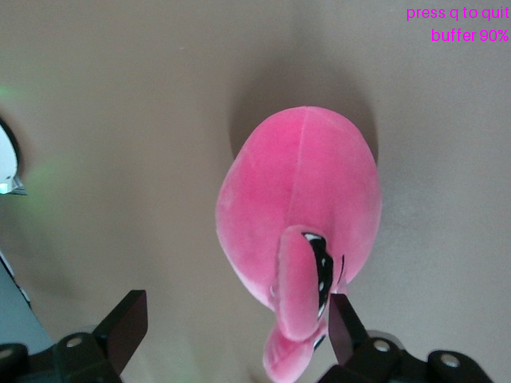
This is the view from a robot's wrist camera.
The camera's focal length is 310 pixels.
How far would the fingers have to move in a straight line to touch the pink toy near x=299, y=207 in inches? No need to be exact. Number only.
3
